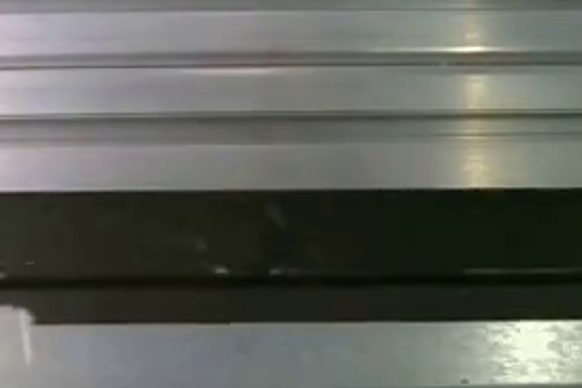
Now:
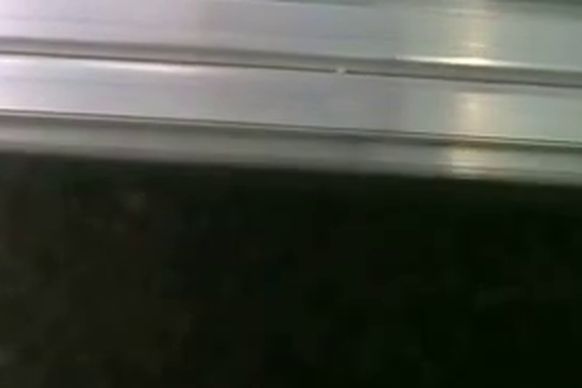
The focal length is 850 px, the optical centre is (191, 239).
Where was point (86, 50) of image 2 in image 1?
[239, 59]
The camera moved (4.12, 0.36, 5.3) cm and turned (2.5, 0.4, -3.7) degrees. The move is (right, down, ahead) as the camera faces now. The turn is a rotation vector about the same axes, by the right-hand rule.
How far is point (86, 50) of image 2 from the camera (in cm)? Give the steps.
In image 1: (239, 59)
Lens distortion: small
With the camera's turn undone = (239, 59) rotated by (-2.5, -0.4, 3.7) degrees = (243, 101)
Parallax in x = 243 - 86 = 157 px
Pixels from centre = 243 - 191 = 52 px
Depth = (focal length × move right - pixels from centre × move ahead) / parallax = (850 × 4.12 - 52 × 5.3) / 157 = (3502 - 275.6) / 157 = 3226.4 / 157 = 20.6 cm
